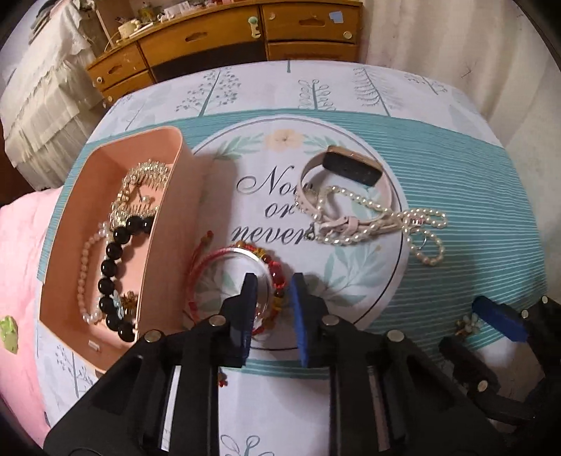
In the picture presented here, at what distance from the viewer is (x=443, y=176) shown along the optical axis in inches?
6.06

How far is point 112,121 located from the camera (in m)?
0.26

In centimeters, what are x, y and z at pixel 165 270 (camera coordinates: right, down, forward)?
(-6.4, 2.9, 11.3)

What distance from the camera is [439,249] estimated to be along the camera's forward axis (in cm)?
12.7

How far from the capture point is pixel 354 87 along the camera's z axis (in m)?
0.22

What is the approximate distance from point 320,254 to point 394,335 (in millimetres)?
79

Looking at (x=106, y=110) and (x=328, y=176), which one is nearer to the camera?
(x=328, y=176)

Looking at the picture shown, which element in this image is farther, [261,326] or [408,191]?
[408,191]

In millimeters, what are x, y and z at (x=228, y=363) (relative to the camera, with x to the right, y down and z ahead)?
(-17, 53, 66)

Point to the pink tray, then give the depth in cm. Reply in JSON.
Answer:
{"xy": [186, 175], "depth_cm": 14.0}

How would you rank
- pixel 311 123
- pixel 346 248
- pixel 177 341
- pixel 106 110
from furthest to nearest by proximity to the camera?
pixel 106 110
pixel 311 123
pixel 346 248
pixel 177 341

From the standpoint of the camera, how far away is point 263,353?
11.4 cm

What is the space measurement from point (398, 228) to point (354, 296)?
0.193 ft

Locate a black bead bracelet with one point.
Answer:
(112, 267)

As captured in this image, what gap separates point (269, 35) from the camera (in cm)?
56.1

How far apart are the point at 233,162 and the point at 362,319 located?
0.515ft

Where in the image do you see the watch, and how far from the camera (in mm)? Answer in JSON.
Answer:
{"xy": [351, 172], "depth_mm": 151}

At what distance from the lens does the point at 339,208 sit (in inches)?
5.90

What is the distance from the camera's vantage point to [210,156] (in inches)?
7.31

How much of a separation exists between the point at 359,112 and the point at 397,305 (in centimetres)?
18.8
